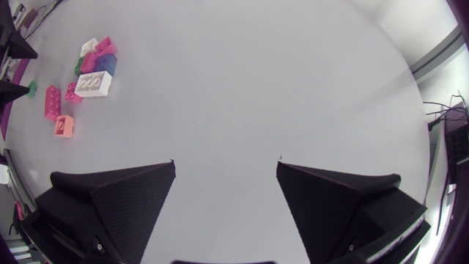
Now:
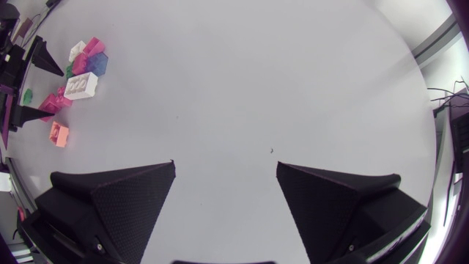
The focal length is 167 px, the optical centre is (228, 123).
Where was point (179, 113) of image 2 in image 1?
[197, 118]
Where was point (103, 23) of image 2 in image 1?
[117, 22]
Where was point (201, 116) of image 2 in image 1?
[217, 123]
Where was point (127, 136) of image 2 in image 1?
[142, 138]
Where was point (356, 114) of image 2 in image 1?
[355, 127]
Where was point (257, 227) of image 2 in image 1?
[265, 227]
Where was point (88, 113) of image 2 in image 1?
[100, 112]
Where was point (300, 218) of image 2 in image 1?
on the gripper
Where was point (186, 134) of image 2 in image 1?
[203, 139]
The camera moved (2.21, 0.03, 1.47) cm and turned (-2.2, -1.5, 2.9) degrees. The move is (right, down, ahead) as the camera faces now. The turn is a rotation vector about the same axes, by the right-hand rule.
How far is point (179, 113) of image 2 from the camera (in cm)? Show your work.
Same point in image 1: (197, 118)
Lens distortion: small
Without the rotation = (197, 118) rotated by (2.2, 1.5, -2.9) degrees = (201, 113)
Parallax in x = 201 − 179 = 22 px
Pixels from centre = 201 − 228 = -27 px
Depth = (focal length × move right − pixels from centre × move ahead) ÷ parallax = (167 × 2.21 − (-27) × 1.47) ÷ 22 = (369.07 − (-39.69)) ÷ 22 = 408.76 ÷ 22 = 18.6 cm
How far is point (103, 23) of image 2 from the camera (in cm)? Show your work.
Same point in image 1: (117, 22)
Lens distortion: too large to triangulate
Depth ≈ 21.9 cm
